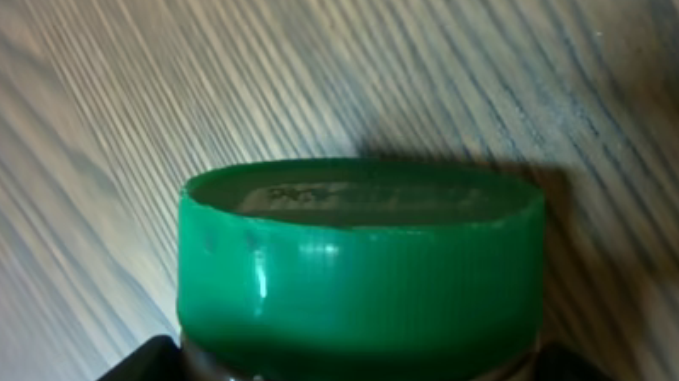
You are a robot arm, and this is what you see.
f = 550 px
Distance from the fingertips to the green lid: 31 millimetres.
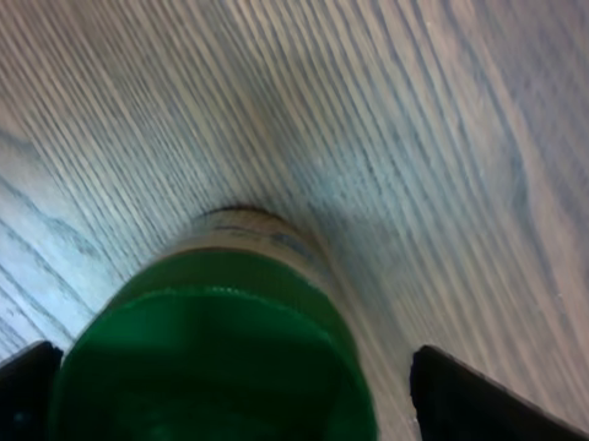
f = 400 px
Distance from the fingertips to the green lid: 20 millimetres.
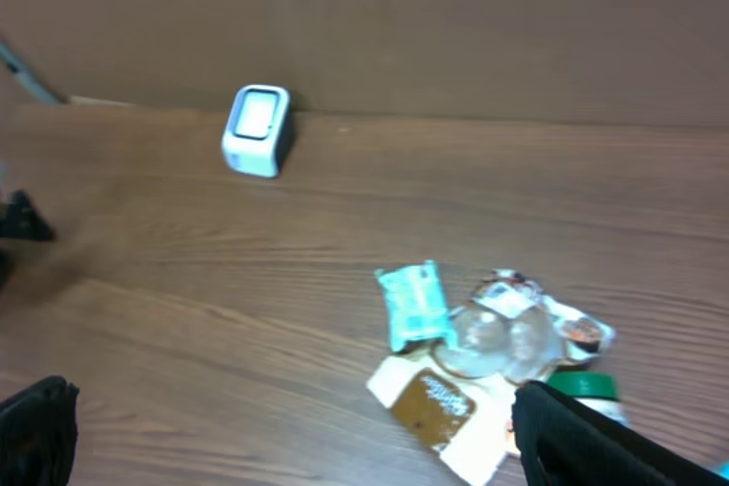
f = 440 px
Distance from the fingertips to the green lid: 422 millimetres.
